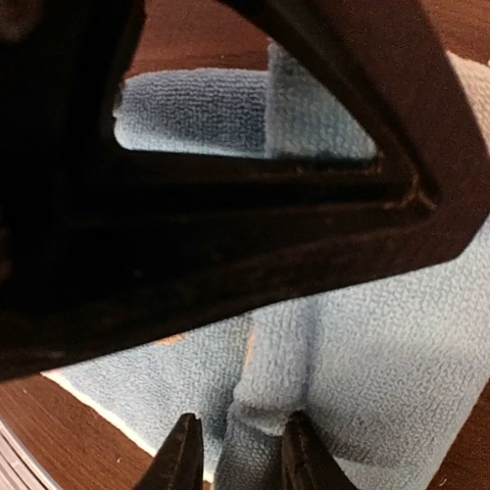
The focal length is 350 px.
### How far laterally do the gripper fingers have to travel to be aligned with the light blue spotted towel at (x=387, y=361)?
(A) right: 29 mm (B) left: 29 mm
A

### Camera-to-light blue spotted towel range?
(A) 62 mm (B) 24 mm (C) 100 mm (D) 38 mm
A

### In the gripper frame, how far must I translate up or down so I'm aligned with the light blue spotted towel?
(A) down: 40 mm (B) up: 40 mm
B

